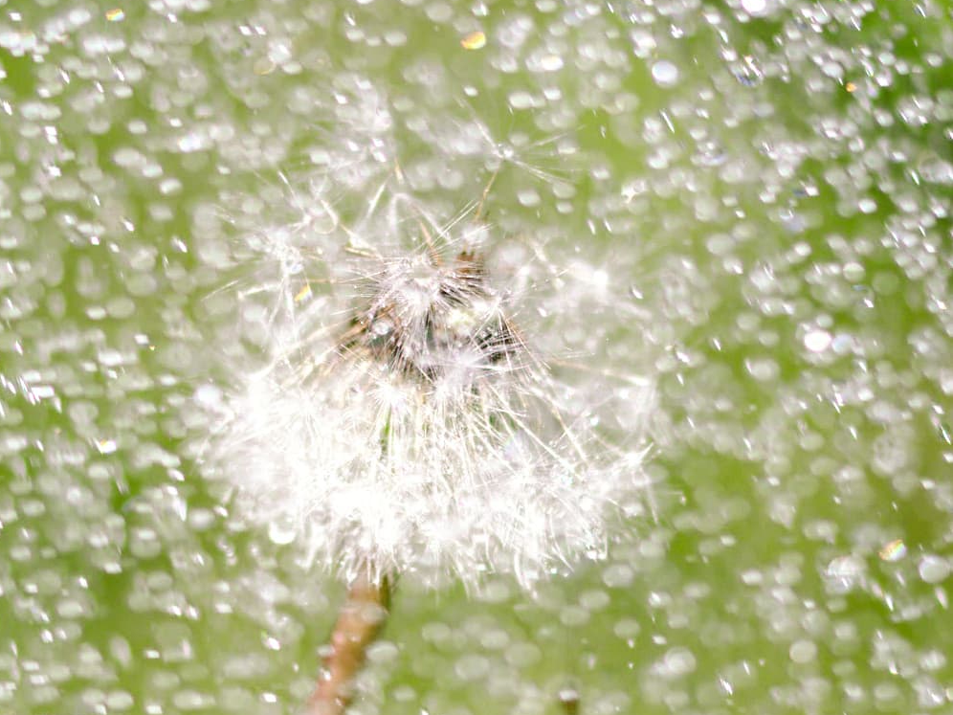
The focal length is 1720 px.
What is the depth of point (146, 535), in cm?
16.4
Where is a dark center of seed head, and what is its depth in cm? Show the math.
Location: (436, 327)
Edge pixels: (346, 330), (512, 324)
Span in the image = sqrt((512 - 346)^2 + (330 - 324)^2) = 166 px
Physical span: about 1.5 cm
Depth = focal length * physical span / span in the image = 1720 * 1.5 / 166 = 15.5 cm
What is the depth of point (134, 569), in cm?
16.4
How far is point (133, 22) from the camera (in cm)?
16.7
